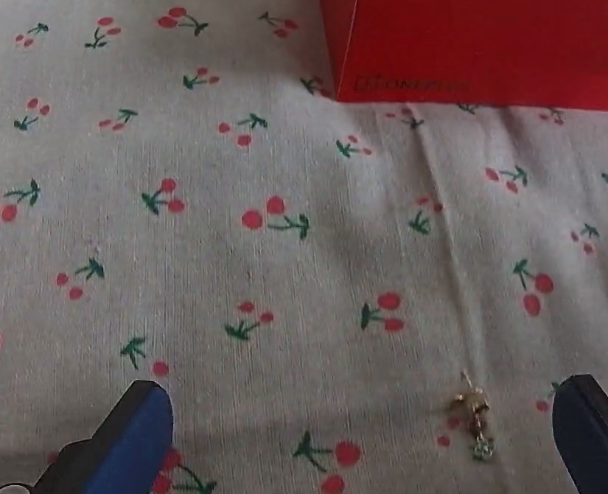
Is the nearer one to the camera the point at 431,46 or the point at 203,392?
the point at 203,392

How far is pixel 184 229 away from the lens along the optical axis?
0.150 m

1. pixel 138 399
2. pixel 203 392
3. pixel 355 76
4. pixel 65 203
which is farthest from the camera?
pixel 355 76

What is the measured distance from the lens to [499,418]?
128 millimetres

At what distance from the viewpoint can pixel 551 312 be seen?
0.474ft

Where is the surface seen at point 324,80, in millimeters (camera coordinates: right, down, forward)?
(6, -57, 181)

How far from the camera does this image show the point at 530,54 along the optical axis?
166 millimetres

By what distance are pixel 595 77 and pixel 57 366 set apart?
0.202m

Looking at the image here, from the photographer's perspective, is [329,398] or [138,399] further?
[329,398]

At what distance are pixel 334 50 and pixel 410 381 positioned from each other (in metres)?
0.114

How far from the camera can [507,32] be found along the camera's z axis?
0.513ft

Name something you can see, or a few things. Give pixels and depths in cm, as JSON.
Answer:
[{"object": "red box", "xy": [513, 56], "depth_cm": 16.6}, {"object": "small gold earring", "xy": [473, 413], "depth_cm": 12.8}, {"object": "cherry-print bedspread", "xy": [144, 211], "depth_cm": 15.0}]

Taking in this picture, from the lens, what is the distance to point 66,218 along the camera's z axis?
5.78 inches

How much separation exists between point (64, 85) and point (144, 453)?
0.128m

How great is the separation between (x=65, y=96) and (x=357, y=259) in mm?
111

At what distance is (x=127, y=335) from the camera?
134 millimetres

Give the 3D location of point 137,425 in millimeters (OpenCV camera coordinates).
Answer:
(-33, 34, 98)

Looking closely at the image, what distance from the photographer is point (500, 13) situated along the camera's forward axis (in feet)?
0.492
